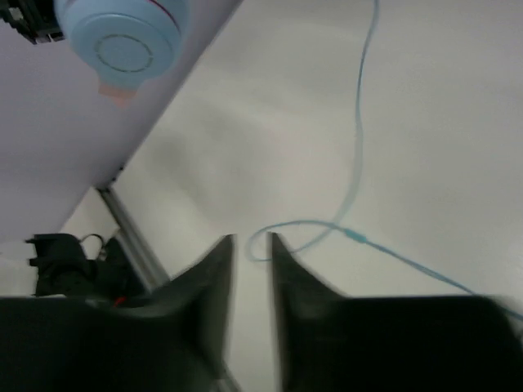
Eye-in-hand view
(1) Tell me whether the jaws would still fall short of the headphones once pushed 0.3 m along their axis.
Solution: Nope
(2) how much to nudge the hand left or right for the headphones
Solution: Left: 0.076 m
